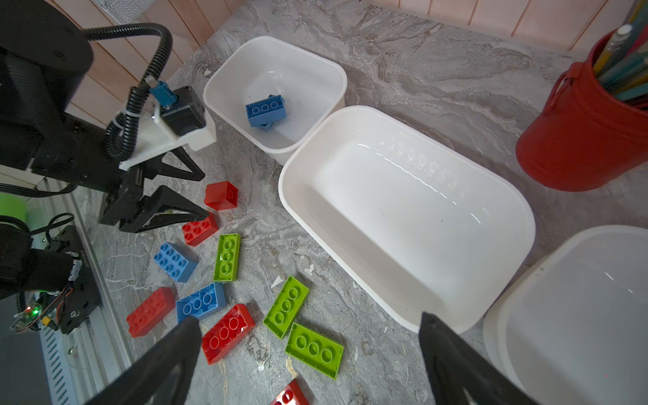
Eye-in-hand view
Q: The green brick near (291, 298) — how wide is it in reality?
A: 0.032 meters.
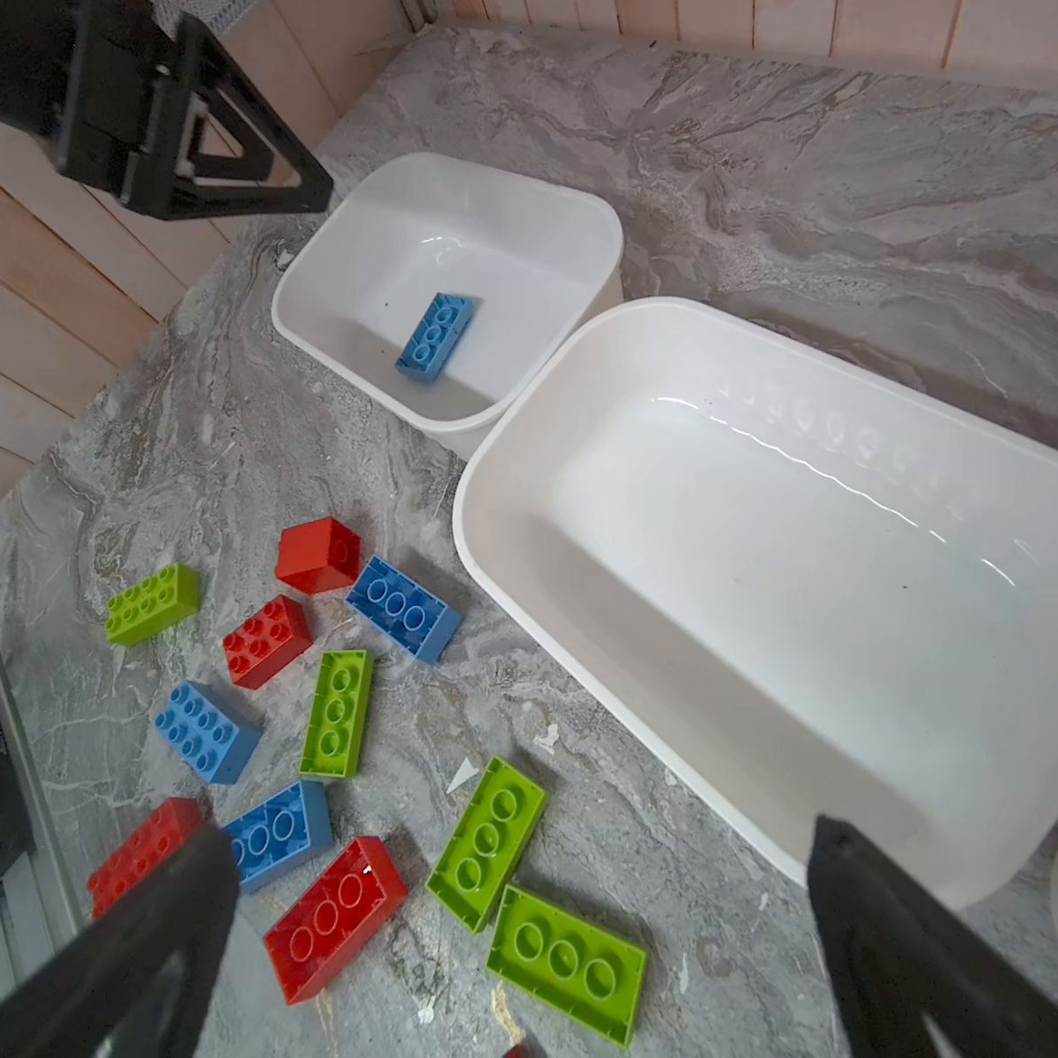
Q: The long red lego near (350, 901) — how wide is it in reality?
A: 0.039 meters.
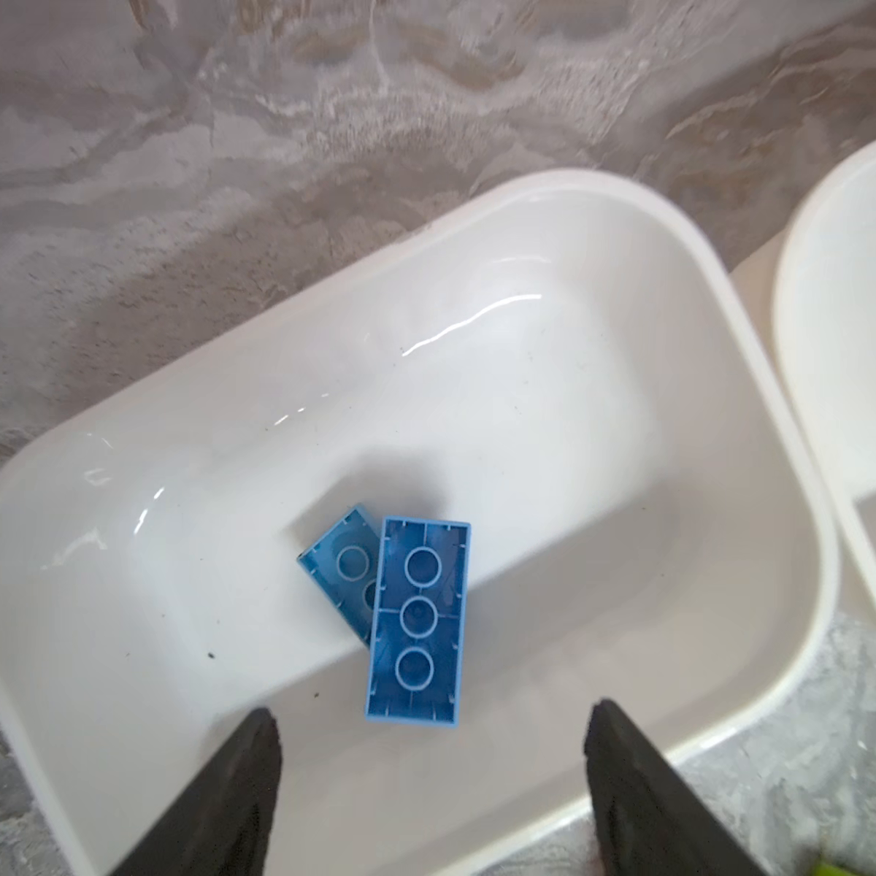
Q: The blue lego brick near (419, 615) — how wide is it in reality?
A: 0.032 meters.
